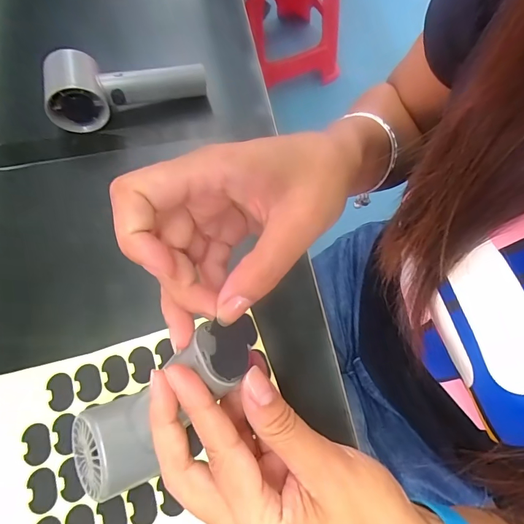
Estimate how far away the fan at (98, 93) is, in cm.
39.3
